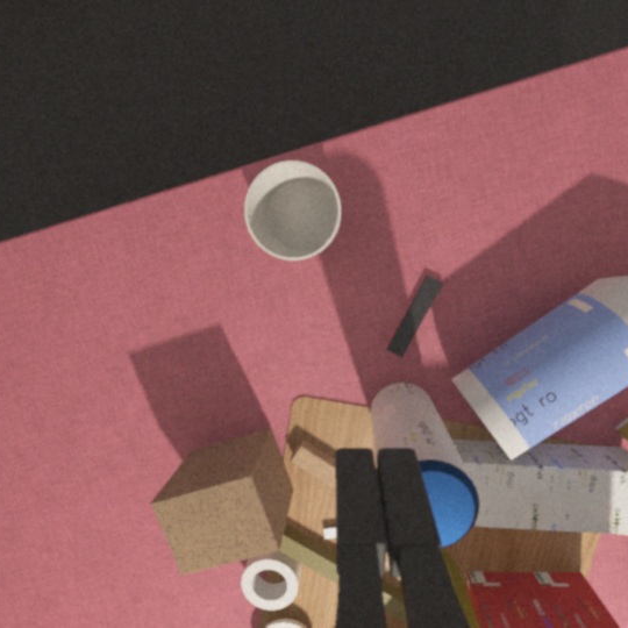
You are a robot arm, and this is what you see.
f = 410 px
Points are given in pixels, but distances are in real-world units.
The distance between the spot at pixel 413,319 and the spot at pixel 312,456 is 6 in.
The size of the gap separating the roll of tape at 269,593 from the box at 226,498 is 2 in.
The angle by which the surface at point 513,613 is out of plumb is 0 deg.
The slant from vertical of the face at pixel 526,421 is 88 deg.
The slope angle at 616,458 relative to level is 90 deg.
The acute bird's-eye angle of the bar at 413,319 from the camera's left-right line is 64 deg.
